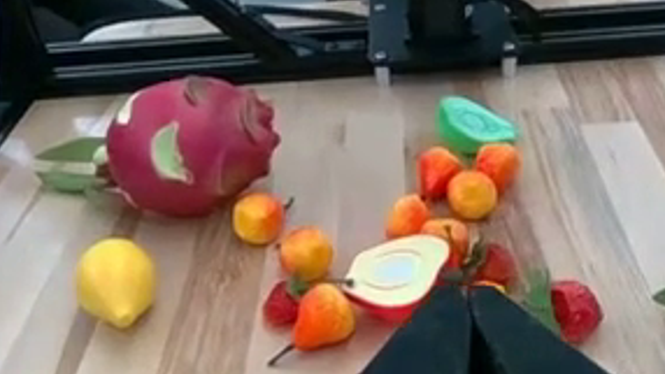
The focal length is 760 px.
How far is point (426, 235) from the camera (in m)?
0.415
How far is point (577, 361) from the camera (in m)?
0.078
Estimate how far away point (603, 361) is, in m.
0.379
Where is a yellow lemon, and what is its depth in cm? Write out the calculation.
Pixel: (117, 268)
Edges: (115, 240), (115, 326)
Apparent span = 326 − 240 = 86 px
Physical span ≈ 4.7 cm
Depth = focal length × physical span / apparent span = 760 × 4.7 / 86 = 41.5 cm
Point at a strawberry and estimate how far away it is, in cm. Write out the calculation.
Pixel: (575, 307)
Edges: (566, 280), (585, 337)
Apparent span = √((585 − 566)² + (337 − 280)²) = 60 px
Physical span ≈ 3.0 cm
Depth = focal length × physical span / apparent span = 760 × 3.0 / 60 = 38.0 cm
